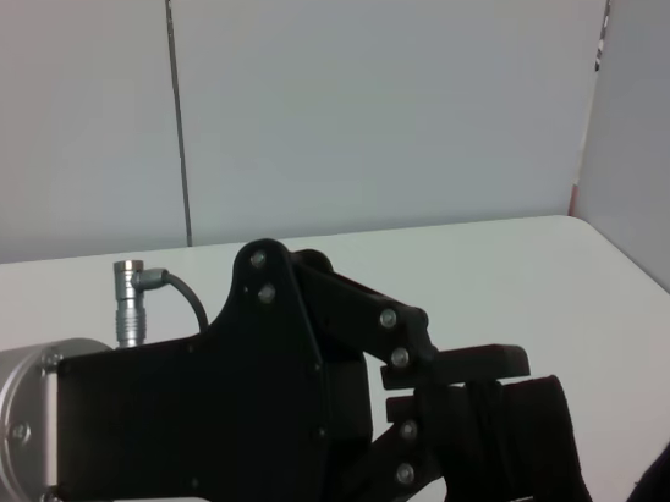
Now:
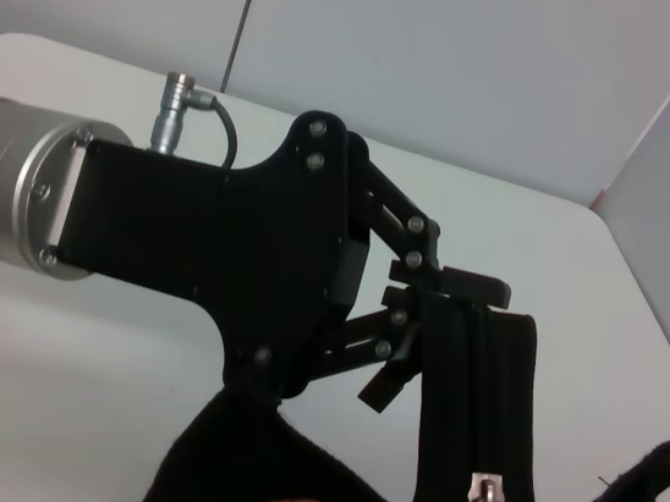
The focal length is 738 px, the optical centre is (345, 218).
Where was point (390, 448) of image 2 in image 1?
out of view
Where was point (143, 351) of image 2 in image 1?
out of view
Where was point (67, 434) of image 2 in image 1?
out of view
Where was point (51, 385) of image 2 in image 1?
out of view
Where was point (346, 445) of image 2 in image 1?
out of view
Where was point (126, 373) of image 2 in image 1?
out of view
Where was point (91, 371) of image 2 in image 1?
out of view
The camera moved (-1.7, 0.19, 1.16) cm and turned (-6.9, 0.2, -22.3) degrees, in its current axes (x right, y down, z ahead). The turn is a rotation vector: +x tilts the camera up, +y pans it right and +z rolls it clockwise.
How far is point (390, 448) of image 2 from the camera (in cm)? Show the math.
Same point in image 1: out of view, so can't triangulate
Estimated depth ≈ 38.0 cm
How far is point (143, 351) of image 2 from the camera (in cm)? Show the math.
Same point in image 1: out of view, so can't triangulate
Estimated depth ≈ 36.5 cm
